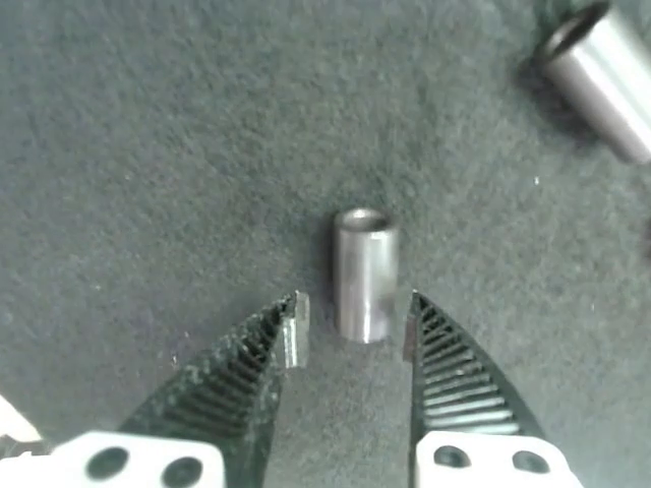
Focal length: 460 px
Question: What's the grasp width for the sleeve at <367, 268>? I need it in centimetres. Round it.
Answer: Something like 2 cm.

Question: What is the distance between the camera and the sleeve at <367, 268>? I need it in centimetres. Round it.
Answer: Looks like 13 cm.

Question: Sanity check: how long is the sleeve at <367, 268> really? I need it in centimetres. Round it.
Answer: Approximately 4 cm.

